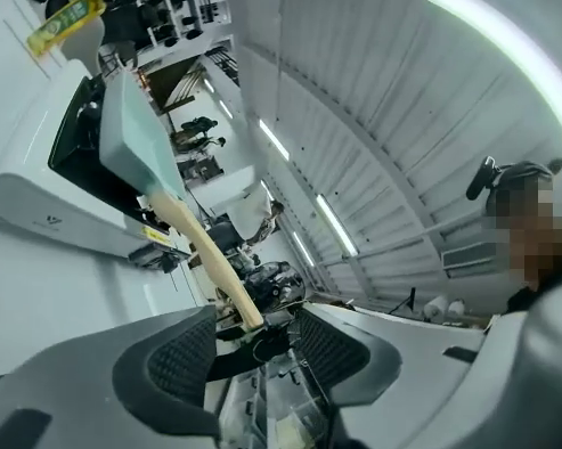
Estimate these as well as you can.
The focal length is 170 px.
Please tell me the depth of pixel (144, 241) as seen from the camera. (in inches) 7.9 in
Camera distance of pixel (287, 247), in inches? 191.6 in
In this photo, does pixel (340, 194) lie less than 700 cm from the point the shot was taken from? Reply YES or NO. YES
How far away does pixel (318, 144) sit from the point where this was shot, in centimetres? 284.4 cm
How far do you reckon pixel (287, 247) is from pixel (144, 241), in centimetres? 472.6 cm
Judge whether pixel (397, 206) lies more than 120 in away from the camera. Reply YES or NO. NO
